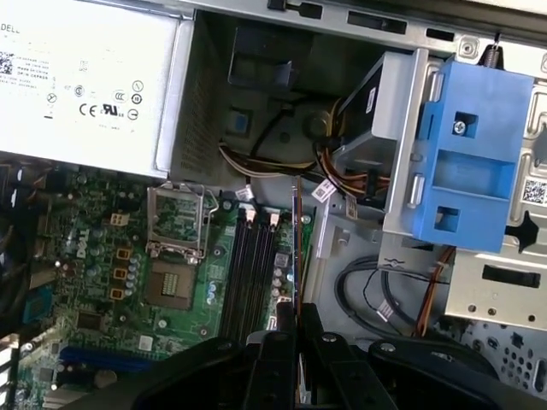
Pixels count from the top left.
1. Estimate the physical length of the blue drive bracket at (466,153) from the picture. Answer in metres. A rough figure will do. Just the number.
0.08
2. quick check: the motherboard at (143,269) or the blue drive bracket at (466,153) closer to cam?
blue drive bracket
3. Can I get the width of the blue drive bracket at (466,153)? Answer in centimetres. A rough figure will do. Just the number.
5
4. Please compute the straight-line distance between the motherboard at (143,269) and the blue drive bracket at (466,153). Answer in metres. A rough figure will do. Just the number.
0.27
